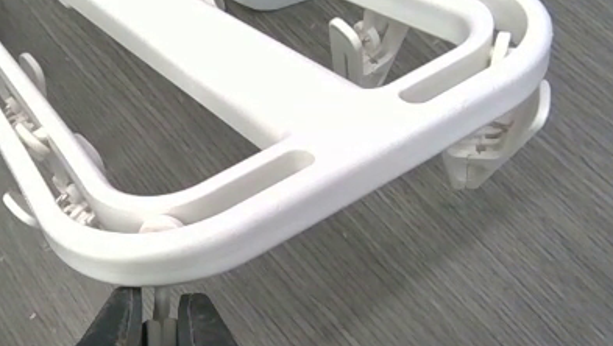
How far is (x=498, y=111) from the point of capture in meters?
0.165

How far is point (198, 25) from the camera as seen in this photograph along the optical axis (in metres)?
0.201

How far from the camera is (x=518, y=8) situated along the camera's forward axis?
179 mm

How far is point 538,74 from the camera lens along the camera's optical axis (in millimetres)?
170

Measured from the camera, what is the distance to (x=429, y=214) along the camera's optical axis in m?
0.303

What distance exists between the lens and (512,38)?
0.587ft

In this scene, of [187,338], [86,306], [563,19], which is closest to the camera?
[187,338]

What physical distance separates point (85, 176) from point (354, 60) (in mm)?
113

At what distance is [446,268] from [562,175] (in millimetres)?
63

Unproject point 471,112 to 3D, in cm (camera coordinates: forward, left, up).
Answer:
(15.9, -3.5, 1.3)

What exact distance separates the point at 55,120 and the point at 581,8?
260mm

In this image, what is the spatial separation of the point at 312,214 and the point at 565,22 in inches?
9.40

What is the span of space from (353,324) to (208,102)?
14.2cm

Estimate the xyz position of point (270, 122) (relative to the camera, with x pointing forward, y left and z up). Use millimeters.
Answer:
(160, 9, 12)

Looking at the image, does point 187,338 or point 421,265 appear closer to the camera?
point 187,338

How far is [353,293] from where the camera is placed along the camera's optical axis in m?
0.291

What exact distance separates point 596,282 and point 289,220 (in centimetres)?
19.5

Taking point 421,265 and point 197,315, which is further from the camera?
point 421,265

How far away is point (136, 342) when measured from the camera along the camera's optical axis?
115 mm

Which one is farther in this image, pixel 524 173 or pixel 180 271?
pixel 524 173

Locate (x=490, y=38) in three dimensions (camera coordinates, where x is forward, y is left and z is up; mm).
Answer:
(175, -42, 32)

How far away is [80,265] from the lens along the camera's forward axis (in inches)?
5.10

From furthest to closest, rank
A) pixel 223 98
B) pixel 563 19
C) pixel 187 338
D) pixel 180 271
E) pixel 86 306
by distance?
1. pixel 563 19
2. pixel 86 306
3. pixel 223 98
4. pixel 180 271
5. pixel 187 338
